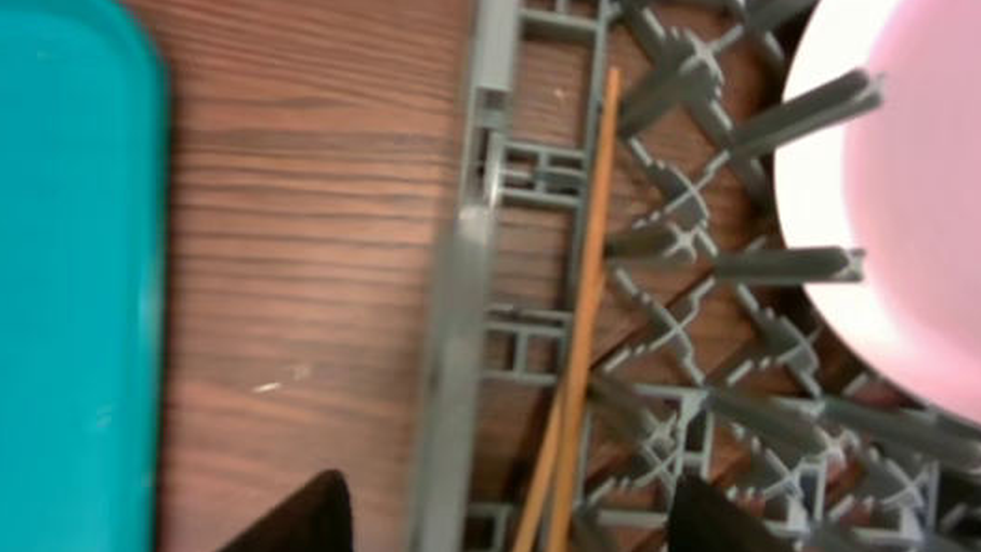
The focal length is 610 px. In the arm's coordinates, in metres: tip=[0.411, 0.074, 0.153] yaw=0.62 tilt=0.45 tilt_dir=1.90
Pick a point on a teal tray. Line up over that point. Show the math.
Teal tray: pixel (39, 71)
Going straight down, the gripper lands at: (478, 426)
Gap right in the image ≈ -0.161 m
Gap up in the image ≈ 0.116 m
Image right, in the arm's axes = (cos(yaw), sin(yaw)) = (cos(0.62), sin(0.62)) = (0.814, 0.581)
Image up, in the arm's axes = (-sin(yaw), cos(yaw)) = (-0.581, 0.814)
Move = gap right · image right + gap up · image up = -0.161 · (0.814, 0.581) + 0.116 · (-0.581, 0.814) = (-0.198, 0.001) m
Goal = tip + move = (0.411, 0.074) + (-0.198, 0.001) = (0.213, 0.075) m
Distance to move = √((-0.198)² + 0.001²) = 0.198 m
Lined up to begin with (within 0.02 m)? 0.198 ≥ 0.02, so no
